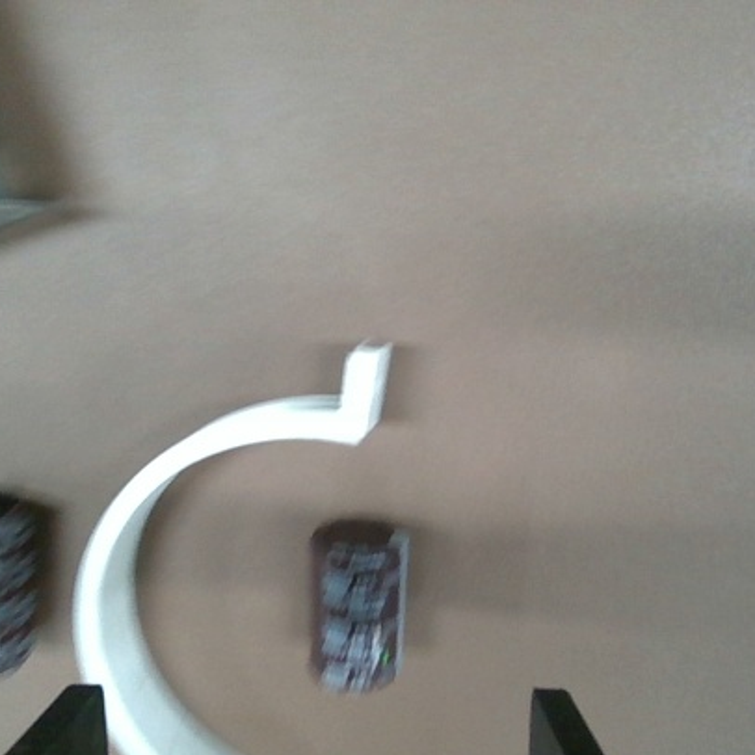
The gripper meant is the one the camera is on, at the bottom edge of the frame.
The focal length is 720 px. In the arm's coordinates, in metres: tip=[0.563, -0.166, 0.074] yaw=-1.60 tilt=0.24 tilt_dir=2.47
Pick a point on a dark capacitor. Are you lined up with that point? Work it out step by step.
Dark capacitor: pixel (361, 605)
Going straight down, the gripper lands at: (357, 601)
Offset right in the picture ≈ 0.001 m
Offset up in the picture ≈ -0.002 m
Picture right, in the arm's axes = (cos(yaw), sin(yaw)) = (cos(-1.60), sin(-1.60)) = (-0.029, -1.000)
Picture up, in the arm's axes = (-sin(yaw), cos(yaw)) = (1.000, -0.029)
Move = offset right × picture right + offset up × picture up = 0.001 × (-0.029, -1.000) + (-0.002) × (1.000, -0.029) = (-0.002, -0.001) m
New position = tip + move = (0.563, -0.166) + (-0.002, -0.001) = (0.561, -0.167) m
Length of the move = √((-0.002)² + (-0.001)²) = 0.002 m
Lined up (within 0.02 m)? 0.002 < 0.02, so yes
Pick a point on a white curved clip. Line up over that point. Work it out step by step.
White curved clip: pixel (112, 620)
Going straight down, the gripper lands at: (357, 601)
Offset right in the picture ≈ -0.088 m
Offset up in the picture ≈ -0.017 m
Picture right, in the arm's axes = (cos(yaw), sin(yaw)) = (cos(-1.60), sin(-1.60)) = (-0.029, -1.000)
Picture up, in the arm's axes = (-sin(yaw), cos(yaw)) = (1.000, -0.029)
Move = offset right × picture right + offset up × picture up = -0.088 × (-0.029, -1.000) + (-0.017) × (1.000, -0.029) = (-0.014, 0.088) m
New position = tip + move = (0.563, -0.166) + (-0.014, 0.088) = (0.549, -0.078) m
Length of the move = √((-0.014)² + 0.088²) = 0.089 m
Lined up before moving (within 0.02 m)? 0.089 ≥ 0.02, so no
